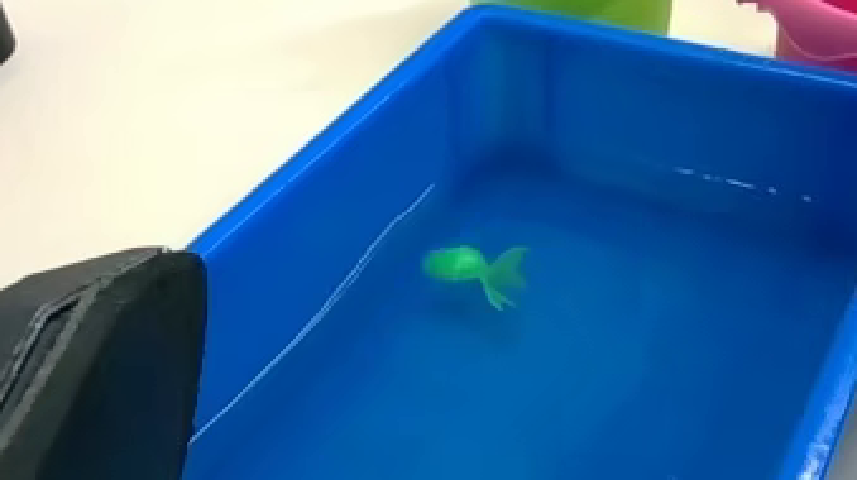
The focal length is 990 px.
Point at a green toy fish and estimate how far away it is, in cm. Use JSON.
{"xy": [461, 264], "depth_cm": 35.8}
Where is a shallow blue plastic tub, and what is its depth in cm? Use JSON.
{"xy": [701, 195], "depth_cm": 37.3}
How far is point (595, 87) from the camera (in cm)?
37.8
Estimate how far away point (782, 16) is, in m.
0.363
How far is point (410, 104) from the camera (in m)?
0.360
